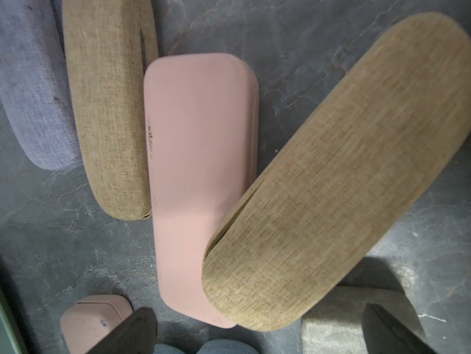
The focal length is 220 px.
**Question:** Would the gripper still be short of the slanted tan case at (341, 174) after advancing 4 centimetres in the direction it points?
**Answer:** No.

**Question:** The slanted tan case at (341, 174) on the left side of the tool?
**Answer:** No.

